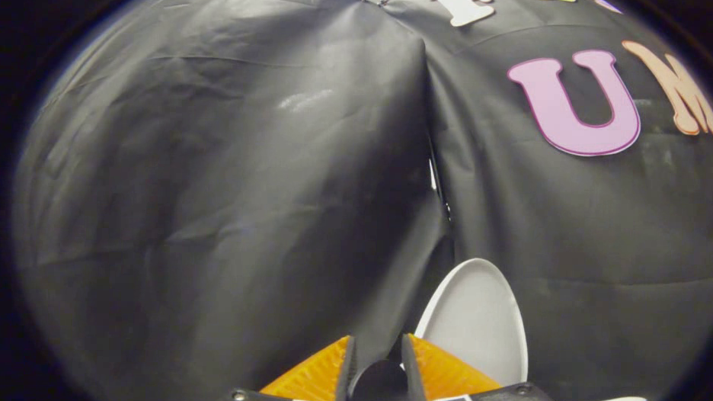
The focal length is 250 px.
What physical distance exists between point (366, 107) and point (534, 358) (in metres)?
0.73

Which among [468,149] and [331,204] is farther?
[468,149]

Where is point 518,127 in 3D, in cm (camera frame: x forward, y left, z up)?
(44.0, -35.2, 20.2)

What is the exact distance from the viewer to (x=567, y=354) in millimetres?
263

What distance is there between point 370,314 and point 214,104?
0.48m

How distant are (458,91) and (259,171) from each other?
0.54 m

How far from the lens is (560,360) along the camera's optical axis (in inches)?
10.58

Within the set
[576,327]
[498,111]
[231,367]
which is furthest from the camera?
[498,111]

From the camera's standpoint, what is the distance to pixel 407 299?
14.66 inches

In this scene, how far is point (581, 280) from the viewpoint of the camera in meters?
0.29

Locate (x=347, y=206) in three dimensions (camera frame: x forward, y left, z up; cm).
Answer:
(37.6, 1.4, -1.1)

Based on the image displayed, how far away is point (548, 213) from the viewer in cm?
37.7

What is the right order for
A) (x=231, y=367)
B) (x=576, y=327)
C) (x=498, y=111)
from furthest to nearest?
(x=498, y=111) > (x=576, y=327) > (x=231, y=367)

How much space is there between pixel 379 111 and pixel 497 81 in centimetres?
34.0

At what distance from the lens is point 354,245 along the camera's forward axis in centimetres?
36.7

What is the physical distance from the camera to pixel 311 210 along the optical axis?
347mm

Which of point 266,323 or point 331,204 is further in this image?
point 331,204

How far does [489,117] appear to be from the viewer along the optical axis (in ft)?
1.62

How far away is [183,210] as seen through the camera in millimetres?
291

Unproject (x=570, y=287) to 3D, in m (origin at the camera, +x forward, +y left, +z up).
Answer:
(0.309, -0.416, -0.181)

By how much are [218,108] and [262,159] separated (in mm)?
155

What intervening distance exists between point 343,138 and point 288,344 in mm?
374
